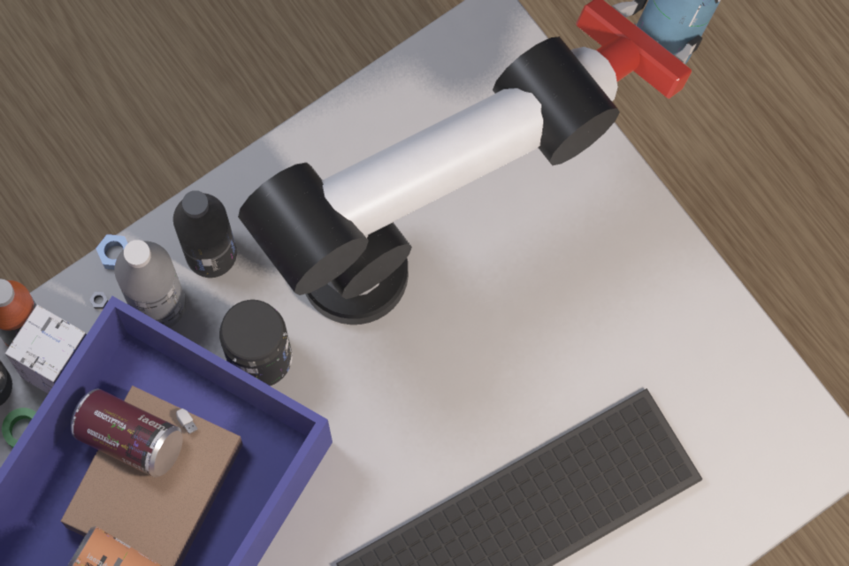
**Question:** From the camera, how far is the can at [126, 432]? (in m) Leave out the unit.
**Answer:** 2.88

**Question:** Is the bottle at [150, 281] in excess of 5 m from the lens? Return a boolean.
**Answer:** false

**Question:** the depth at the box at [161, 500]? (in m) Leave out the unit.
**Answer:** 2.92

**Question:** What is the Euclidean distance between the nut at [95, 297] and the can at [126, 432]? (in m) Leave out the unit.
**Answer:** 0.22

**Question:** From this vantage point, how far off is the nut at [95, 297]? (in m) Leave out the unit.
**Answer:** 3.03

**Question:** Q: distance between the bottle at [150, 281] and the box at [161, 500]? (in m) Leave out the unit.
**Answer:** 0.27

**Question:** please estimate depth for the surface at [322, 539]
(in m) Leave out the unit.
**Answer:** 2.95

